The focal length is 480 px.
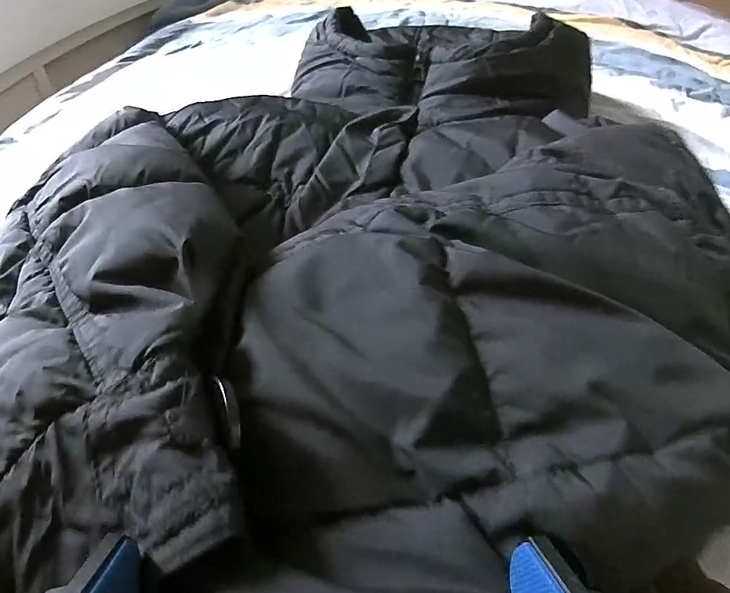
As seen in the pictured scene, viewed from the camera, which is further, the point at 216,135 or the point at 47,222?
the point at 216,135

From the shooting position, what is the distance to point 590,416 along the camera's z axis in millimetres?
122

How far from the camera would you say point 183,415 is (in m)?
0.118

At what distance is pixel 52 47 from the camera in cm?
127.3

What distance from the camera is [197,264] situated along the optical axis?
15.9 cm

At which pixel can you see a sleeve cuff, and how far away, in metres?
(190, 538), 0.099 metres

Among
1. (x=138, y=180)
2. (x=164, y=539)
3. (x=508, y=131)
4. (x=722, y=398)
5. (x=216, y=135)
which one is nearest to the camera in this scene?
(x=164, y=539)

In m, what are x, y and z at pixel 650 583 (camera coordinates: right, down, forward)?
(0.096, 0.086, 0.117)

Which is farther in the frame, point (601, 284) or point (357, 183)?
point (357, 183)

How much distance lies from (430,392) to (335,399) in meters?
0.026

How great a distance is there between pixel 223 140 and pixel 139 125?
0.073 metres

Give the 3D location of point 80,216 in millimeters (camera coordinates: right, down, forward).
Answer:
(-130, -44, 197)

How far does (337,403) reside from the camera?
5.15 inches

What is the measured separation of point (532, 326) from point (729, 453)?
0.078 m

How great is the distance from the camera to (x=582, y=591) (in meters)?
0.075

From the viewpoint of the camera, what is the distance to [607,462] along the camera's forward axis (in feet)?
0.374

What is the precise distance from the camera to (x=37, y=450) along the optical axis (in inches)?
4.48

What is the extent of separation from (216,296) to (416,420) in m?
0.078
